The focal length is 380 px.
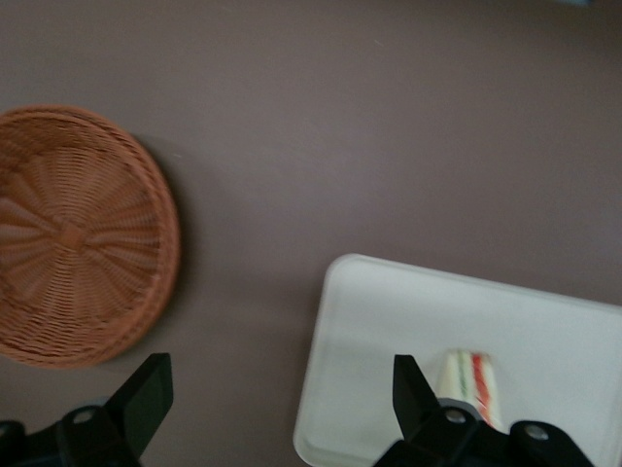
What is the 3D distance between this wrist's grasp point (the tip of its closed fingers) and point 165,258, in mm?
283

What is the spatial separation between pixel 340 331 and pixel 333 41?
1.129ft

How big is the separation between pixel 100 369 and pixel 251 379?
0.194 metres

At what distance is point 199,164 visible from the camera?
45.7cm

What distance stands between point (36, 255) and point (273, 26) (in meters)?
0.400

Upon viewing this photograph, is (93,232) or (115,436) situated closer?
(115,436)

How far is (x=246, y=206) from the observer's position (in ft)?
1.498

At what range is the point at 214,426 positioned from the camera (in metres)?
0.473

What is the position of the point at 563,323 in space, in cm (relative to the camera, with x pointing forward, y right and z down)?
(44.2, 29.5, 10.0)

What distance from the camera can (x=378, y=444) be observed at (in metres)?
0.460

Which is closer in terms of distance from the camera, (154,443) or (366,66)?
(366,66)

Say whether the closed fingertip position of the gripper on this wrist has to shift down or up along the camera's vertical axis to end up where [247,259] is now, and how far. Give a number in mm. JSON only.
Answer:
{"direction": "up", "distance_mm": 27}

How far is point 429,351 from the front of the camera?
451mm

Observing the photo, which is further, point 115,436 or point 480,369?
point 480,369

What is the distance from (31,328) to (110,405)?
441mm

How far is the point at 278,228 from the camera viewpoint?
1.496 ft

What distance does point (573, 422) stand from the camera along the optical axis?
17.61 inches

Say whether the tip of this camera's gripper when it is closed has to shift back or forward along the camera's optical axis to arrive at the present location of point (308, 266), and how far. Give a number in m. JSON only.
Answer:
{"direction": "forward", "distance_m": 0.293}

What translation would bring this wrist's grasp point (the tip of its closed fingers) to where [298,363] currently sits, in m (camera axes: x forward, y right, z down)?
(0.300, -0.006, 0.101)

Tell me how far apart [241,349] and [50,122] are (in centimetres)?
33.9

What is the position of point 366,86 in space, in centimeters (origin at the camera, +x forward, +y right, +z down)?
(44.2, 6.3, -17.9)

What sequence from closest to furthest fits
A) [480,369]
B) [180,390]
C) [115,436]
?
[115,436]
[480,369]
[180,390]

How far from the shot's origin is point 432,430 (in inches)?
3.86

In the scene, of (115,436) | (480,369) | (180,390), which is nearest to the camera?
(115,436)

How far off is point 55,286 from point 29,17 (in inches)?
12.99

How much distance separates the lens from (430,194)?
1.458 feet

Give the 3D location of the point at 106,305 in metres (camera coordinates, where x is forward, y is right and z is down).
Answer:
(0.455, -0.251, 0.080)
